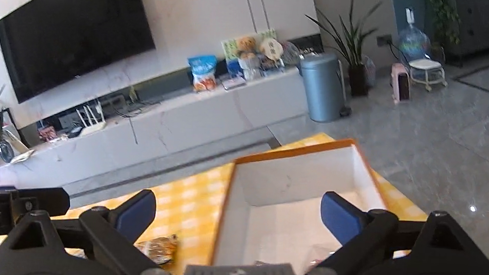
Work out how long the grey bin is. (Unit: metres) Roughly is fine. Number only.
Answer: 0.4
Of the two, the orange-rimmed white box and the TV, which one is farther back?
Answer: TV
